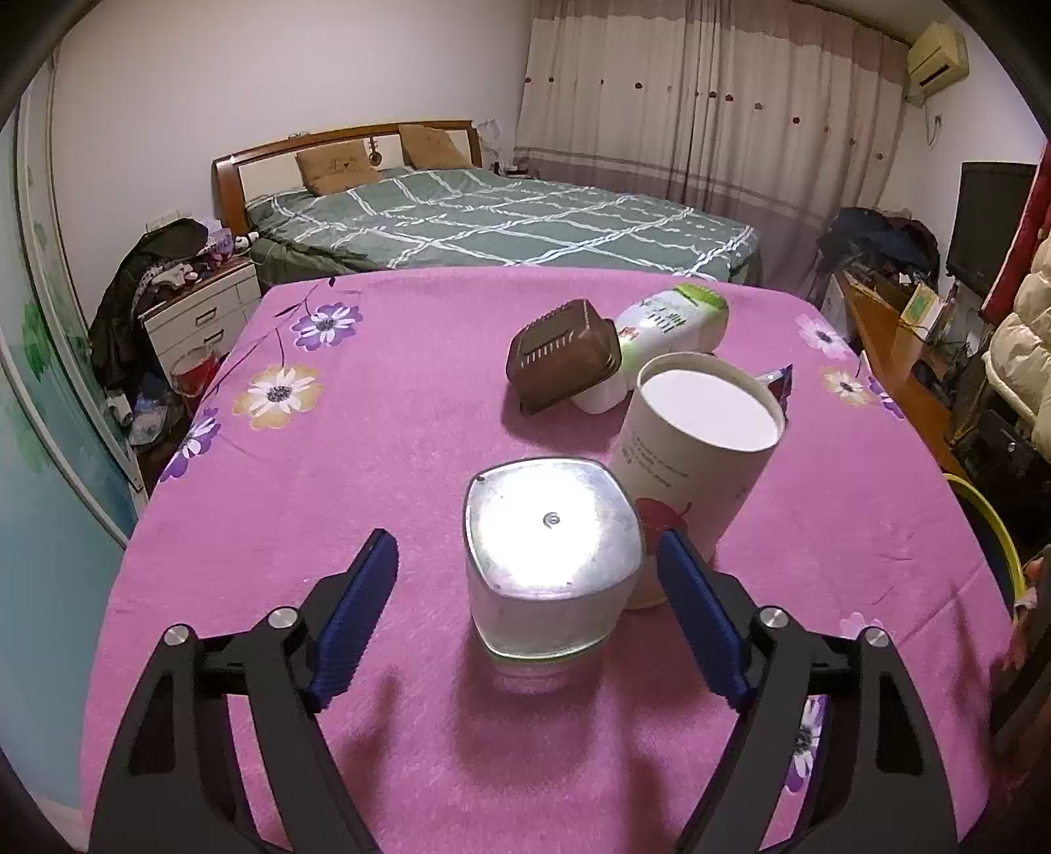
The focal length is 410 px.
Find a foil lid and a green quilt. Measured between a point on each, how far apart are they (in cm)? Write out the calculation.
Foil lid: at (552, 559), depth ≈ 9.5 cm
Green quilt: at (498, 217), depth ≈ 139.5 cm
Difference in the image plane ≈ 86.7 cm
Depth difference = 139.5 − 9.5 = 130.0 cm
Total distance = √(difference in the image plane² + depth difference²) = √(86.7² + 130.0²) = 156.3 cm
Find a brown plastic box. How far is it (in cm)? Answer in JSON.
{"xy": [564, 355], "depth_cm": 21.4}
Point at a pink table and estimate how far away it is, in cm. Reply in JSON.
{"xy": [328, 493], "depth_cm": 19.0}
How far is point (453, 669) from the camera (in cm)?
13.0
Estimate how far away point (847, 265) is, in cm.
145.1
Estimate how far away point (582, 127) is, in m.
2.475
